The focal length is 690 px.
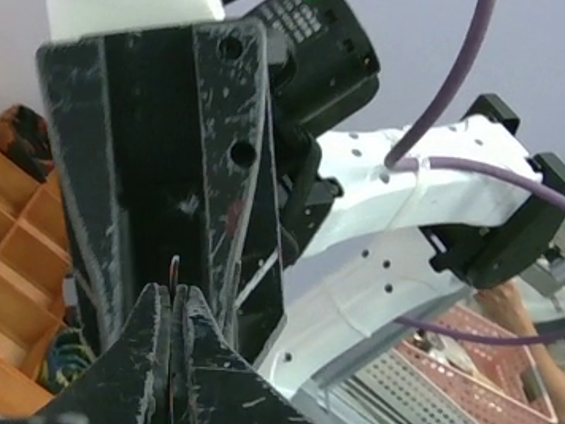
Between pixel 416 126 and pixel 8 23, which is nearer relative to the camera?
pixel 416 126

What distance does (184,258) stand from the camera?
0.229 metres

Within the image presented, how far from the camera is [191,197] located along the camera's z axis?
0.743ft

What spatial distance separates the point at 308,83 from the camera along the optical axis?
30.2cm

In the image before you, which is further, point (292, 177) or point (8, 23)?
point (8, 23)

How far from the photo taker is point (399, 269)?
22.14 inches

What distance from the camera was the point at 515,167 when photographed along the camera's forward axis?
48.1 cm

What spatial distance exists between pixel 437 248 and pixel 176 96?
14.89 inches

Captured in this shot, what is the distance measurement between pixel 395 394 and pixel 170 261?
956mm

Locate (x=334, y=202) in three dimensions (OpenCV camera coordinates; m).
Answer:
(0.026, -0.005, 0.387)

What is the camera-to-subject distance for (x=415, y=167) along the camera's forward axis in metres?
0.436

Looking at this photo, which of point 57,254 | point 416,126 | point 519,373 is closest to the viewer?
point 416,126

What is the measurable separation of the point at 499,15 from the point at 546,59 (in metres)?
0.079

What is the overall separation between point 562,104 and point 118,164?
2.470 ft

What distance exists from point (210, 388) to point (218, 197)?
11.2 cm

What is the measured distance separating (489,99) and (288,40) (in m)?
0.265

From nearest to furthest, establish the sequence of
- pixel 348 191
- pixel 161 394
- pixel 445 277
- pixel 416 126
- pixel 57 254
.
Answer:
pixel 161 394, pixel 348 191, pixel 416 126, pixel 445 277, pixel 57 254

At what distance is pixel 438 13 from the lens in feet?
2.618

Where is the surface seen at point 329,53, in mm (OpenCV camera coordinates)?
(19, -68, 301)

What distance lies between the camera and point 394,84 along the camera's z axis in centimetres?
83.4

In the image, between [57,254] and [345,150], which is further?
[57,254]

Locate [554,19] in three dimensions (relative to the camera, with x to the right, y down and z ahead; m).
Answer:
(0.294, -0.212, 0.809)

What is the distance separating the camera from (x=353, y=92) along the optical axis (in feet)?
1.057
